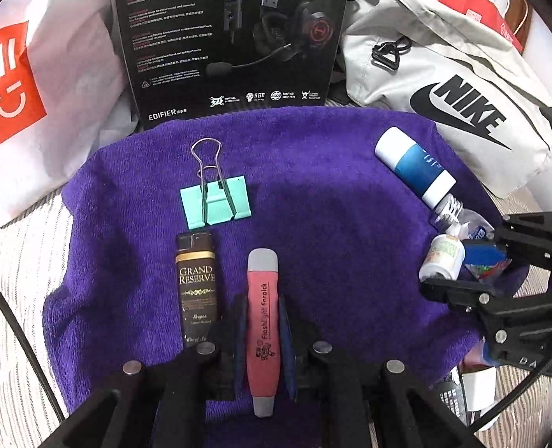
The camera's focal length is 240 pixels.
The mint binder clip @ <217, 202> appears at a camera distance of 5.7 inches.
Measured from the camera, the closer of the blue-and-white tube @ <415, 165> and the dark slim box @ <197, 286> is the dark slim box.
The spot at pixel <135, 317> is at a depth of 4.3 inches.
The black headset box @ <234, 37> appears at a camera distance of 6.5 inches.
The depth at the pink flashlight pen @ <263, 321> is 4.3 inches.
Seen from the camera, the purple towel @ <343, 212> lies at a depth of 6.6 inches.
The distance from the camera to the spot at pixel <386, 262> is 5.8 inches.
The spot at pixel <250, 171> is at a depth of 7.0 inches.
